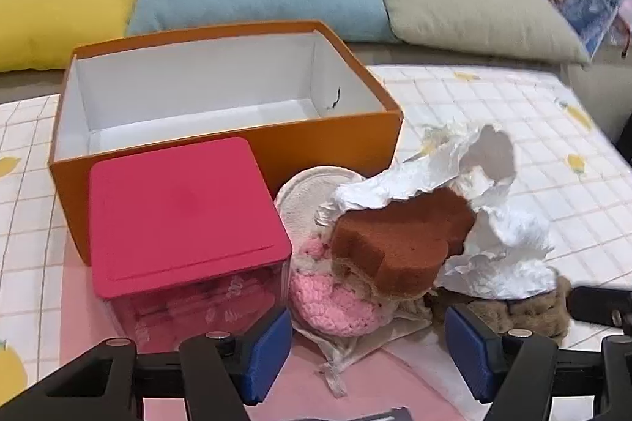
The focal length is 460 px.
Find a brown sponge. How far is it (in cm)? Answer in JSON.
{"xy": [397, 246], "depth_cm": 27.2}
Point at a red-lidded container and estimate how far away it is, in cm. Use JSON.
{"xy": [190, 246], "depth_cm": 24.0}
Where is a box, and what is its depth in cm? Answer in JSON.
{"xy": [286, 85], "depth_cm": 53.6}
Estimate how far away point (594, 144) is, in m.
0.63
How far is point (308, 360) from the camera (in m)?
0.33
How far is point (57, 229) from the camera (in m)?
0.36
